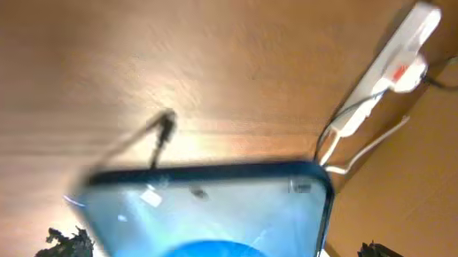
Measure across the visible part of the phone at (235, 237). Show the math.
Actual size: about 6.6 cm
Edges: (97, 237), (324, 237)
Apparent size = 324 - 97 = 227 px
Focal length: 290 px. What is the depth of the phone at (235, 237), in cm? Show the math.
Distance from the camera = focal length * actual size / apparent size = 290 * 6.6 / 227 = 8.4 cm
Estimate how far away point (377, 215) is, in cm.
80.3
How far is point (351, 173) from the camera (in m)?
0.814
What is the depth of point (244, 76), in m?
0.271
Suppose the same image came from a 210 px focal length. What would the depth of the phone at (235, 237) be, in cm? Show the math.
Distance from the camera = focal length * actual size / apparent size = 210 * 6.6 / 227 = 6.1 cm
